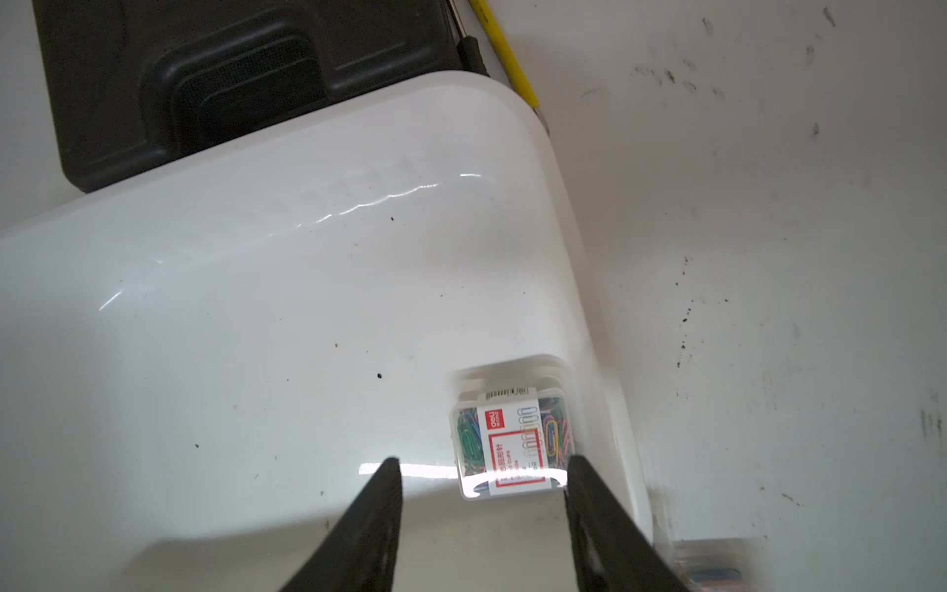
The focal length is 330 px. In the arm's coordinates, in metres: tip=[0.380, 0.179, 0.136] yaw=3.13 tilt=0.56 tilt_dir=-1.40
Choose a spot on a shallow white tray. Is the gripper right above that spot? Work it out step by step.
Shallow white tray: pixel (363, 243)
Going straight down, the gripper lands at: (499, 402)
Offset right in the image: about -0.093 m
Offset up in the image: about 0.090 m
Image right, in the arm's axes = (cos(yaw), sin(yaw)) = (cos(3.13), sin(3.13)) = (-1.000, 0.012)
Image up, in the arm's axes = (-sin(yaw), cos(yaw)) = (-0.012, -1.000)
Move = offset right * image right + offset up * image up = -0.093 * (-1.000, 0.012) + 0.090 * (-0.012, -1.000) = (0.092, -0.091) m
Goal = tip + move = (0.380, 0.179) + (0.092, -0.091) = (0.472, 0.088) m
Distance to move = sqrt(0.092^2 + (-0.091)^2) = 0.129 m
Lined up (within 0.02 m)? 0.129 >= 0.02, so no
